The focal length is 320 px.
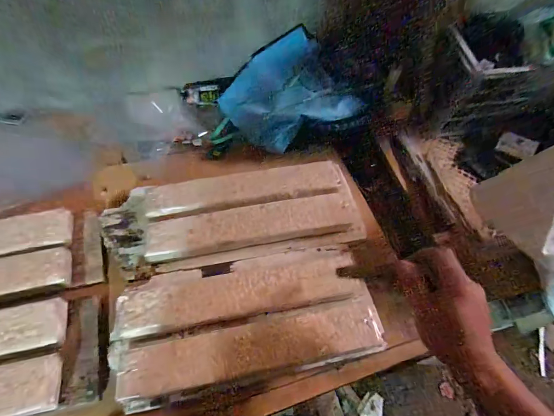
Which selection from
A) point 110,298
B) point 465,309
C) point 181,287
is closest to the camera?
point 465,309

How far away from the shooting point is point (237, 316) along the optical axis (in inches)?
19.40

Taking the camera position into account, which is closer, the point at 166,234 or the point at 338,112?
the point at 166,234

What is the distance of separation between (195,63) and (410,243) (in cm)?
62.5

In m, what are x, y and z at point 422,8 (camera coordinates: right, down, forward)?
(0.287, -0.396, 0.660)

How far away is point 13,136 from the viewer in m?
0.72

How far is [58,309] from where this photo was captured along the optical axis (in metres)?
0.48

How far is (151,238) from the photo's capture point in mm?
542

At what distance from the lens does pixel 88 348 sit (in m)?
0.48

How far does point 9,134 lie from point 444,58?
3.200ft

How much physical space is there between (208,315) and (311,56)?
0.58 m

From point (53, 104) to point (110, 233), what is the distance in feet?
1.12

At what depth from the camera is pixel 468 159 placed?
0.77 metres

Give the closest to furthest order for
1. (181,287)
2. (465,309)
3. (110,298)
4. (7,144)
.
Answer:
(465,309)
(181,287)
(110,298)
(7,144)

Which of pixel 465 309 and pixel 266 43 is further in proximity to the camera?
pixel 266 43

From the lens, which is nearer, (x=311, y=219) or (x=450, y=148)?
(x=311, y=219)

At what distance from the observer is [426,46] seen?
701 millimetres

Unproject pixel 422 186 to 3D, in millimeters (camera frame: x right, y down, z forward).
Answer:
(301, -45, 692)

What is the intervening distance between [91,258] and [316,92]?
57.1 cm

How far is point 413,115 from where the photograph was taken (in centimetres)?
74.8

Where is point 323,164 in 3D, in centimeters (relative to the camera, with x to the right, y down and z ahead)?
(9.4, -8.8, 66.0)

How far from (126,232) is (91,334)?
178mm

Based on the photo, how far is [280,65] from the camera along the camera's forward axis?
28.20 inches
